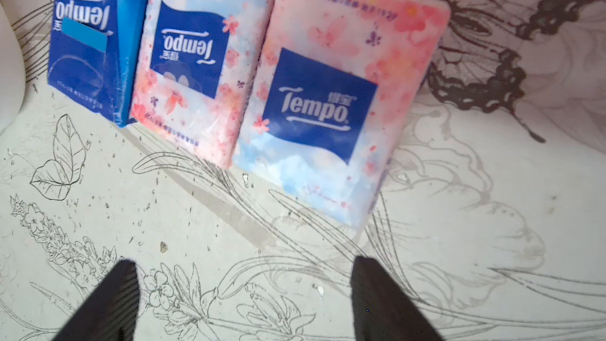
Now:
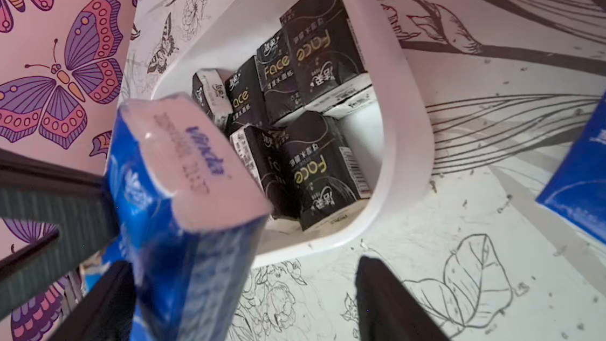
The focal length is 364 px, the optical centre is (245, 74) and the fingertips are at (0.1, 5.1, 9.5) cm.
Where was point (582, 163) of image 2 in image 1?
[53, 48]
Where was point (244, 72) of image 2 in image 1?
out of view
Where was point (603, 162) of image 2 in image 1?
[59, 44]
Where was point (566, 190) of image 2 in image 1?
[52, 70]
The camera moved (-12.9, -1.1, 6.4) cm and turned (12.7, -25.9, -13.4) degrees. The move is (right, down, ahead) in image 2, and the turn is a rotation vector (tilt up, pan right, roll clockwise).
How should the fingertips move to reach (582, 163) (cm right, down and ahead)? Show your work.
In image 1: (53, 48)
Lens distortion: small
With the camera's turn undone = (53, 48) rotated by (-12.7, 25.9, 13.4) degrees = (233, 107)
Parallax in x = 233 - 582 = -349 px
Pixels from centre = 233 - 245 = -12 px
Depth = (focal length * move right - pixels from centre * move ahead) / parallax = (364 * (-12.9) - (-12) * 6.4) / (-349) = (-4695.6 - (-76.8)) / (-349) = -4618.8 / (-349) = 13.2 cm
Right of the camera ~ 12.3 cm
Down from the camera ~ 3.1 cm
From the fingertips = (right, down, depth) - fingertips = (12.3, 3.1, 13.2) - (0.1, 5.1, 9.5) = (12.2, -2.0, 3.7) cm
Between the fingers? no
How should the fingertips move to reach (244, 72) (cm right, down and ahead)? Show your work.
In image 1: out of view, so can't triangulate
Estimated depth ~ 30.6 cm
Right of the camera = (x - centre x) * depth / focal length = (244 - 245) * 30.6 / 364 = -0.1 cm
Down from the camera = (y - centre y) * depth / focal length = (72 - 74) * 30.6 / 364 = -0.2 cm
From the fingertips = (right, down, depth) - fingertips = (-0.1, -0.2, 30.6) - (0.1, 5.1, 9.5) = (-0.2, -5.3, 21.1) cm
Between the fingers? no
